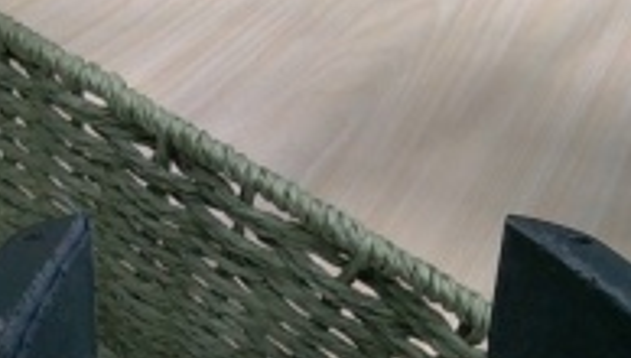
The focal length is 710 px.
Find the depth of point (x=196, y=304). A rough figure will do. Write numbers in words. Twenty centimetres.
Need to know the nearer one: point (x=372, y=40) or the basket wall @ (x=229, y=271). The basket wall @ (x=229, y=271).
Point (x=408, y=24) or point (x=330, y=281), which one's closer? Point (x=330, y=281).
